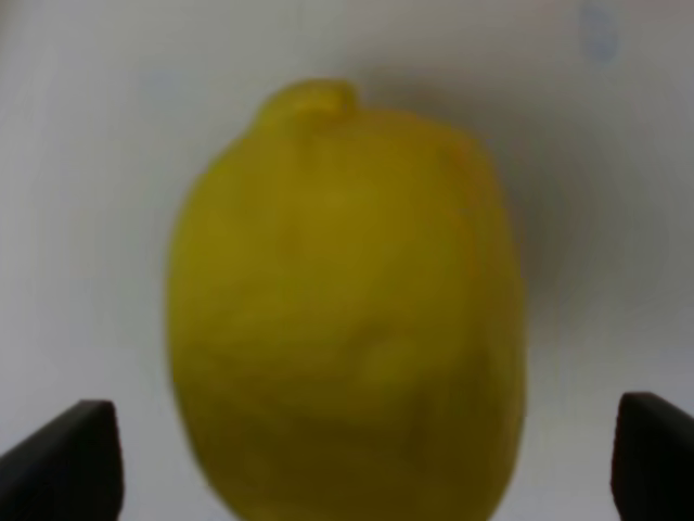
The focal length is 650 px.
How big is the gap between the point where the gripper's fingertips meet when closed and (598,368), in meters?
0.062

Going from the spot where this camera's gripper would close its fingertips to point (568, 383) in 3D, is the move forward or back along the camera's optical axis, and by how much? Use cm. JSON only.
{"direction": "forward", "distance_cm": 3.3}

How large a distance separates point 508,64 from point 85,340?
0.109 m

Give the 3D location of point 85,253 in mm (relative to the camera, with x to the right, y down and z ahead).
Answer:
(-57, -3, 144)

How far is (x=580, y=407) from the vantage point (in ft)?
0.505

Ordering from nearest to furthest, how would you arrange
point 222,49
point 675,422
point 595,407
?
point 675,422
point 222,49
point 595,407

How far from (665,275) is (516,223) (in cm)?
3.4

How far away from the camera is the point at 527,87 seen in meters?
0.129

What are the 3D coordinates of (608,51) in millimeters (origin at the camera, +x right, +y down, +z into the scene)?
(50, -41, 126)

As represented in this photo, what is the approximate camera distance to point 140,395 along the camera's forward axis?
0.157 m

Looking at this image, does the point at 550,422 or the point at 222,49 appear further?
the point at 550,422

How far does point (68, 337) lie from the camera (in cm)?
15.1

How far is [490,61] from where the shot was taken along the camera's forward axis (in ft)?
0.418

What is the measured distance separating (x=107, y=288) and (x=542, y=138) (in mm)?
99

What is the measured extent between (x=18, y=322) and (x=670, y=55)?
0.492 feet

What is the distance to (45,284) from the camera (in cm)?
14.8

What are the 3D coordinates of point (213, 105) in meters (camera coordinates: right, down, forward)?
(-0.026, -0.032, 0.132)

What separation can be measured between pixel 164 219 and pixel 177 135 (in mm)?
19

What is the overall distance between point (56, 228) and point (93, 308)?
0.063ft

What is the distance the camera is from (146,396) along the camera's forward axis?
0.157m

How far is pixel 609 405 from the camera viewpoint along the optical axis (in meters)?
0.153

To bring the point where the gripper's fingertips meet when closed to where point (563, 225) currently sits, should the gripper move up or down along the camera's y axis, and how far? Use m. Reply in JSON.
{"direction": "up", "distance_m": 0.039}

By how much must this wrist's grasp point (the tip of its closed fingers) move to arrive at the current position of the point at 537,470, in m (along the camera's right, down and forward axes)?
(0.042, 0.019, 0.041)

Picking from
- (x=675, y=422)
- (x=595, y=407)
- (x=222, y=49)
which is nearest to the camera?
(x=675, y=422)

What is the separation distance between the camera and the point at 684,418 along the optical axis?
10.4 centimetres

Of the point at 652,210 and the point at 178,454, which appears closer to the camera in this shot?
the point at 652,210

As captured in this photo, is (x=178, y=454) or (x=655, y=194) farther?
(x=178, y=454)
